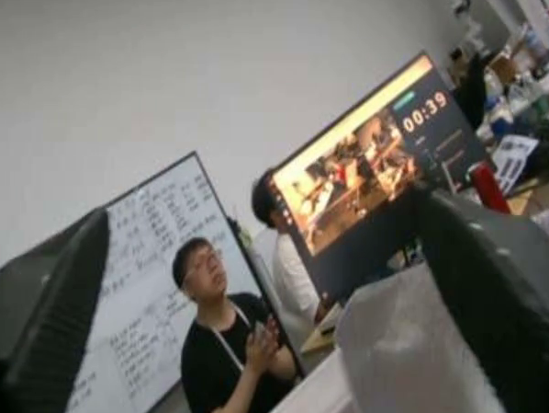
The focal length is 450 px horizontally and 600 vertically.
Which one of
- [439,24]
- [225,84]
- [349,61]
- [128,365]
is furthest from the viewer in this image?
[439,24]

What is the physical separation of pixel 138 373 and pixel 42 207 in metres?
0.886

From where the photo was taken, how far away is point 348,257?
133.2 cm

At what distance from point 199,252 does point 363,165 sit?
0.776 meters

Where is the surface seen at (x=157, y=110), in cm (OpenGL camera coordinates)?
(-81.5, 49.6, -302.0)

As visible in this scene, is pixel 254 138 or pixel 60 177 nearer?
pixel 60 177

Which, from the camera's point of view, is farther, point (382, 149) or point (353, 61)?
point (353, 61)

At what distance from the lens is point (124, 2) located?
10.149 feet

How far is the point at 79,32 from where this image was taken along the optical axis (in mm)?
2811

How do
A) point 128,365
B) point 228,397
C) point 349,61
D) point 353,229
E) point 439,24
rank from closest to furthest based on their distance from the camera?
point 353,229
point 228,397
point 128,365
point 349,61
point 439,24

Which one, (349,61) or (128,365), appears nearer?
(128,365)

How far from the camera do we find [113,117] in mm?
2803

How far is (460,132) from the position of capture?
139.2 centimetres

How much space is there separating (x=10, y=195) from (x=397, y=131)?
6.682 feet

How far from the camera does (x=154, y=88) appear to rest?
10.021 ft

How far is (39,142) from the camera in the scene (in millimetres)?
2470

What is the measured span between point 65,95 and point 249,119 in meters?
1.397

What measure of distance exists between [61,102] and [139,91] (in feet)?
1.758

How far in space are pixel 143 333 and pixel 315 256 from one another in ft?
4.698

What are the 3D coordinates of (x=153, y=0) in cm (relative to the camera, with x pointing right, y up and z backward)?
(-91.3, 116.7, -325.4)

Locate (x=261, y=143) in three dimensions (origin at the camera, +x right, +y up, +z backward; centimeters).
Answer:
(-11.2, 37.1, -350.8)

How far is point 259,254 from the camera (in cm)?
313.1

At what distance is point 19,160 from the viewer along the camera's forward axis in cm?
237.6
